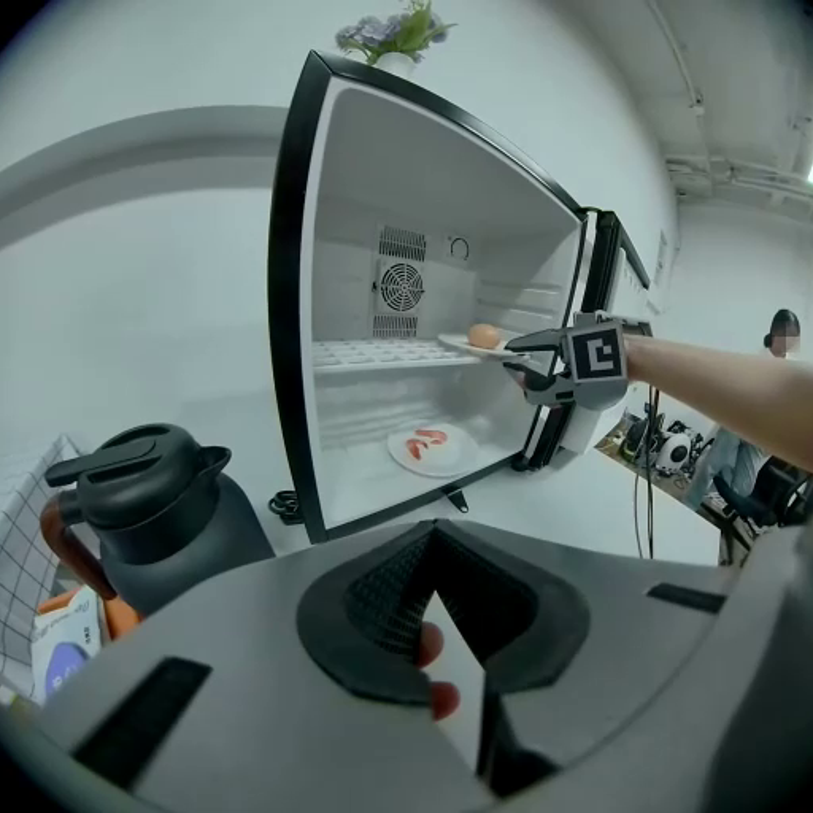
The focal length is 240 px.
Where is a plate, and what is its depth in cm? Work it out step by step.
Pixel: (448, 453)
Edge pixels: (388, 450), (477, 450)
Size in the image = 477 − 388 = 89 px
Actual size ≈ 15.5 cm
Distance = focal length × actual size ÷ size in the image = 240 × 15.5 ÷ 89 = 41.8 cm
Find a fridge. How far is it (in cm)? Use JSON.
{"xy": [416, 227], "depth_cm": 36.5}
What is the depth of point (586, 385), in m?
0.208
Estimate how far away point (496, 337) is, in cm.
37.9
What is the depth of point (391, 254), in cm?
36.4
